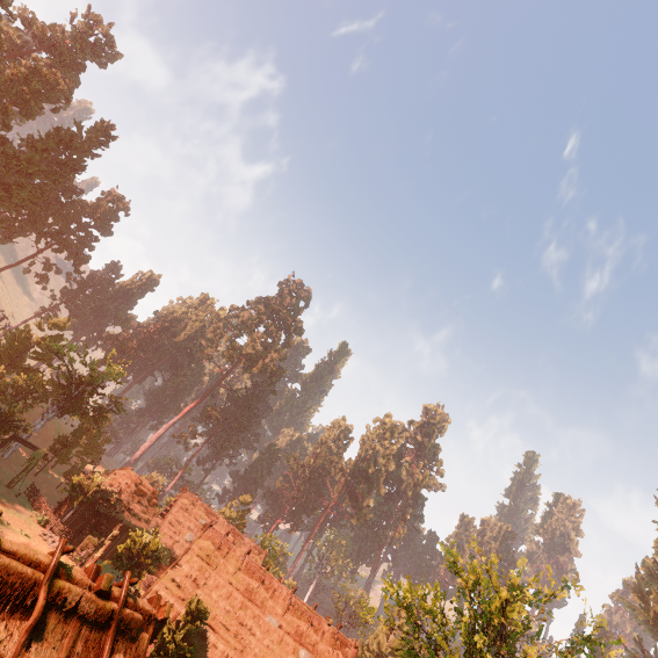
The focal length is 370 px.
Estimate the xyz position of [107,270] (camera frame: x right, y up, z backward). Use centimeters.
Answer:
(-4249, 1143, -7304)

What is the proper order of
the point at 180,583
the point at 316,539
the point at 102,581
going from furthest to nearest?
the point at 316,539, the point at 180,583, the point at 102,581

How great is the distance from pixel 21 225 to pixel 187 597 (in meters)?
57.2

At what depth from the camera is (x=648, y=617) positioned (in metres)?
63.7

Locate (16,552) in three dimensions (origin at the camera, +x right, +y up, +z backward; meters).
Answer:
(-6.11, -4.37, -7.77)

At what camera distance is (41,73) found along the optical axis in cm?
4804

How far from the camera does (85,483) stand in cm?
3436

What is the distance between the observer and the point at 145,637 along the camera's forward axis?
957 centimetres

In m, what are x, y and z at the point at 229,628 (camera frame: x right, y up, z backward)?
(-5.67, -17.19, -22.48)

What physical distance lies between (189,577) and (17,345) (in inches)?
1593

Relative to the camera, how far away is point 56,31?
170 feet

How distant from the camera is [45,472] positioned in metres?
47.2

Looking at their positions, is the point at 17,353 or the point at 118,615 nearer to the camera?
the point at 118,615

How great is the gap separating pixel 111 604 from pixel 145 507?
3373 centimetres

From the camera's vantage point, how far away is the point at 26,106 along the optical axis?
46.4 meters

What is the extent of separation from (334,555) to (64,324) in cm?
6289

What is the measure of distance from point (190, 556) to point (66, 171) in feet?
182

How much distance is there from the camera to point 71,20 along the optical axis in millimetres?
53369

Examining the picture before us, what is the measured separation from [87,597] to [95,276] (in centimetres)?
7589

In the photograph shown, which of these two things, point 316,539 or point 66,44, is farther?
point 316,539

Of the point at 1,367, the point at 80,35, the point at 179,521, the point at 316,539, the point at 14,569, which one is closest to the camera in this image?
the point at 14,569

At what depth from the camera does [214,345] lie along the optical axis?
76441 millimetres

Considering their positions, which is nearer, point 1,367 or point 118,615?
point 118,615
